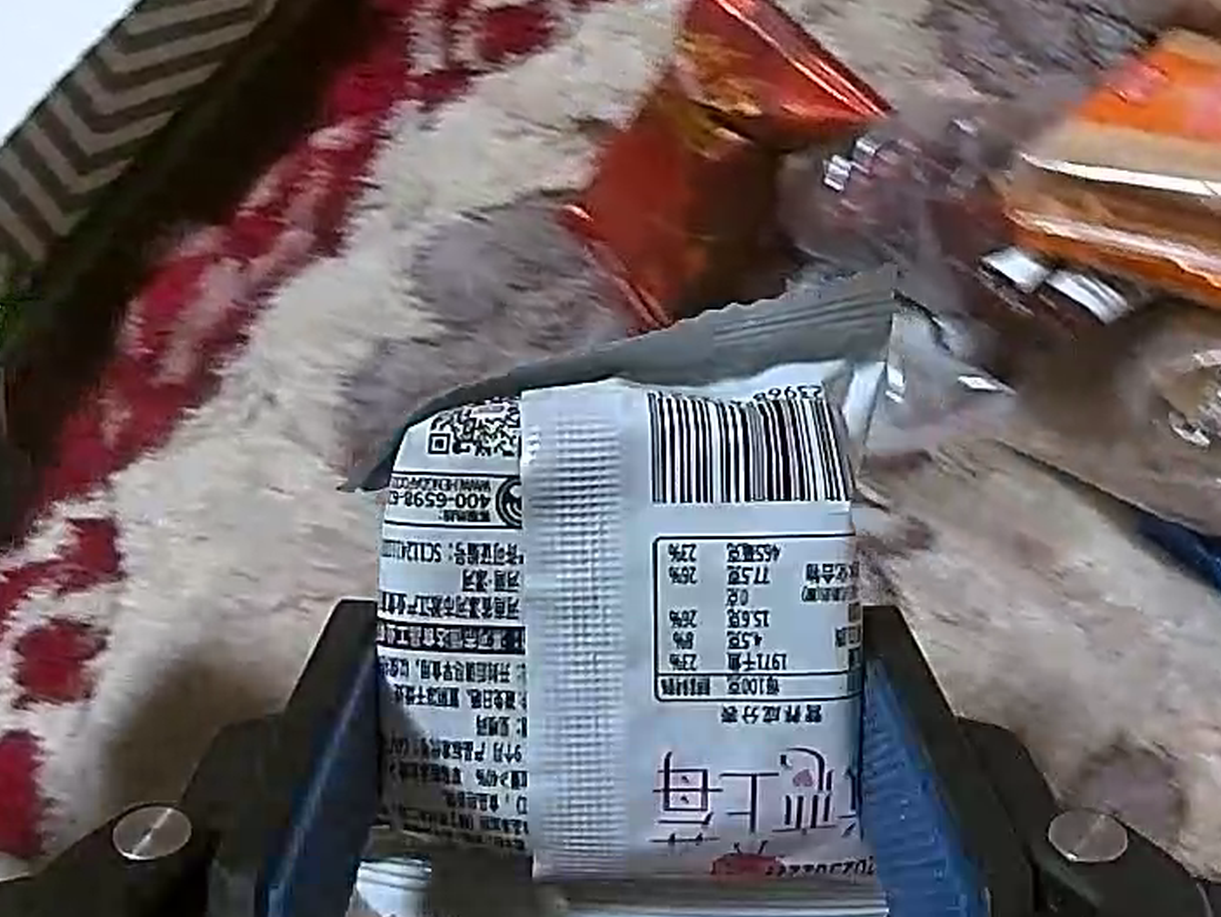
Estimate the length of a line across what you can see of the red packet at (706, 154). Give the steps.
Physical span ≈ 6.4 cm
Edge pixels: (610, 274), (804, 33)
Apparent span = sqrt((804 - 610)^2 + (274 - 33)^2) = 309 px
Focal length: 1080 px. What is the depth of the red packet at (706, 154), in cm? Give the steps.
Depth = focal length * physical span / apparent span = 1080 * 6.4 / 309 = 22.4 cm
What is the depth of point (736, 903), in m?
0.11
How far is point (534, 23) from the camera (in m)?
0.29
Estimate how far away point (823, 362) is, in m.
0.11
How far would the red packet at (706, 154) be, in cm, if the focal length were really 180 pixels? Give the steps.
Depth = focal length * physical span / apparent span = 180 * 6.4 / 309 = 3.7 cm
